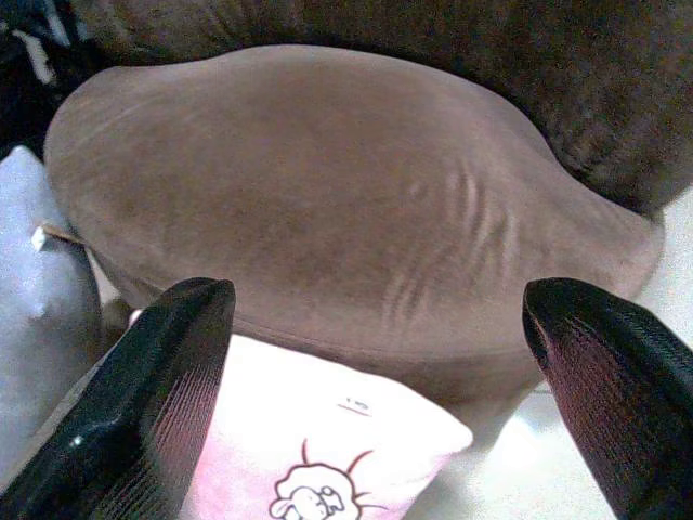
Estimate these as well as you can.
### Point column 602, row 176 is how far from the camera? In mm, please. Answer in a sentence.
Measured from the camera, point column 602, row 176 is 492 mm away.

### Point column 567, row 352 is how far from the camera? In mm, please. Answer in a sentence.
Measured from the camera, point column 567, row 352 is 84 mm away.

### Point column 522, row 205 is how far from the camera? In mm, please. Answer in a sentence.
Measured from the camera, point column 522, row 205 is 461 mm away.

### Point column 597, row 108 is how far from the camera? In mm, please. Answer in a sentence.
Measured from the camera, point column 597, row 108 is 470 mm away.

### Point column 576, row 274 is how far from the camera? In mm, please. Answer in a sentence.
Measured from the camera, point column 576, row 274 is 429 mm away.

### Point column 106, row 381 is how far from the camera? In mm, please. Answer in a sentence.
Measured from the camera, point column 106, row 381 is 62 mm away.

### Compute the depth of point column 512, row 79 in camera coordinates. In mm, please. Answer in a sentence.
Seen from the camera, point column 512, row 79 lies at a depth of 623 mm.

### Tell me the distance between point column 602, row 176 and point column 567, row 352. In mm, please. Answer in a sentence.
In the real scene, point column 602, row 176 and point column 567, row 352 are separated by 490 mm, point to point.

